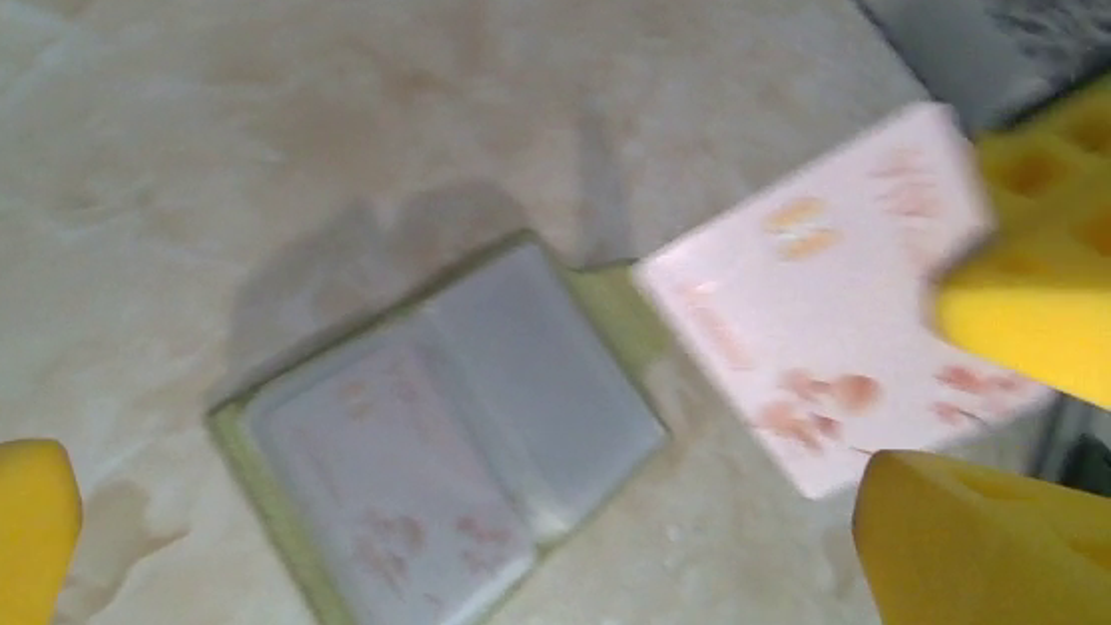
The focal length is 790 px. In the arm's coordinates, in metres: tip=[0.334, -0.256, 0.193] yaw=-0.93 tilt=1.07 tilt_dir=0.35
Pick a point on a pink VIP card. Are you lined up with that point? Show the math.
Pink VIP card: pixel (794, 294)
Spot straight below the gripper: (184, 594)
Gap right in the picture ≈ 0.065 m
Gap up in the picture ≈ 0.039 m
Picture right, in the arm's axes = (cos(yaw), sin(yaw)) = (cos(-0.93), sin(-0.93)) = (0.598, -0.802)
Picture up, in the arm's axes = (-sin(yaw), cos(yaw)) = (0.802, 0.598)
Move = gap right * picture right + gap up * picture up = 0.065 * (0.598, -0.802) + 0.039 * (0.802, 0.598) = (0.070, -0.029) m
New position = tip + move = (0.334, -0.256) + (0.070, -0.029) = (0.404, -0.285) m
Distance to move = sqrt(0.070^2 + (-0.029)^2) = 0.076 m
Lined up (within 0.02 m)? 0.076 >= 0.02, so no
